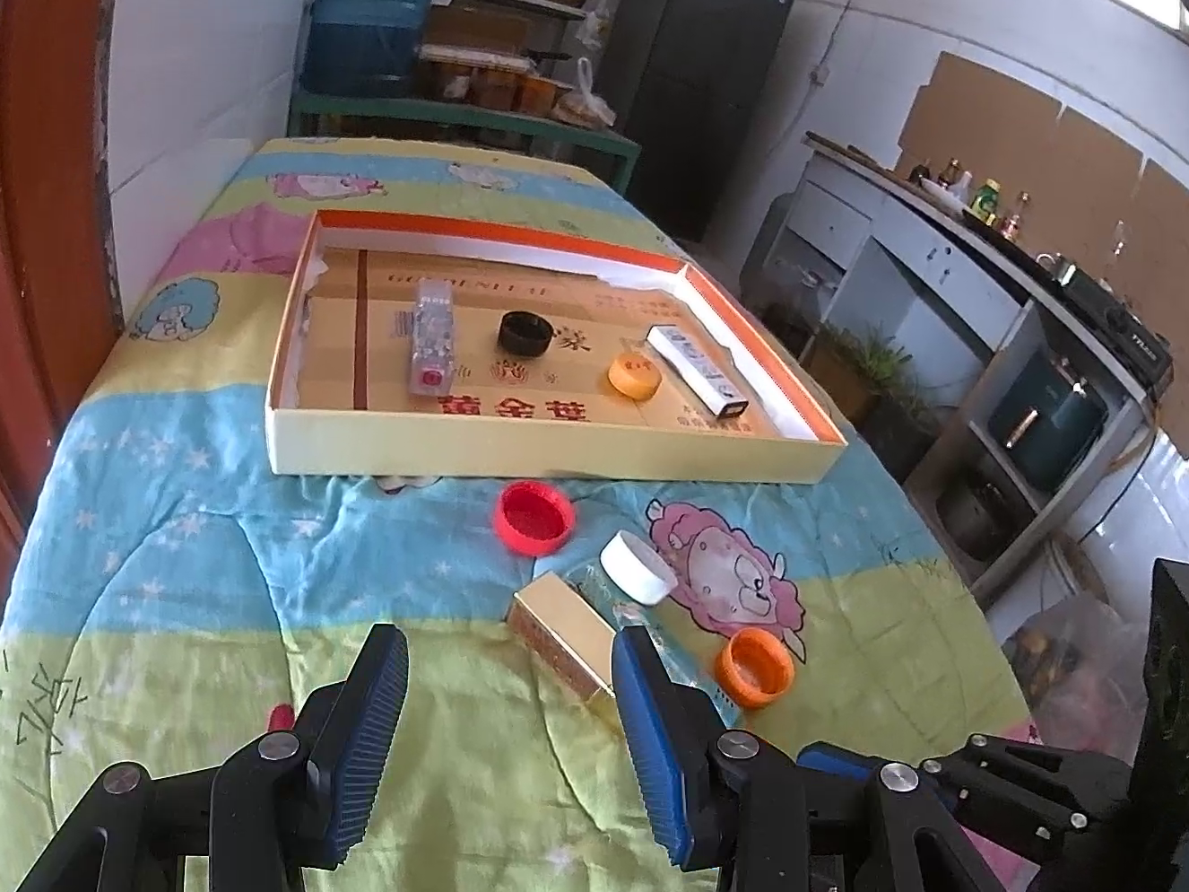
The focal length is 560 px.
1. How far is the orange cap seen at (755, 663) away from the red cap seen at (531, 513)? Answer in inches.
The distance is about 4.4 inches.
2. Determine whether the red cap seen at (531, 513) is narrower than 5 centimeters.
yes
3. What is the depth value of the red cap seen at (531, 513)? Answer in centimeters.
22.5 centimeters.
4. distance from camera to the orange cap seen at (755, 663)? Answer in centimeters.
Its depth is about 19.9 centimeters.
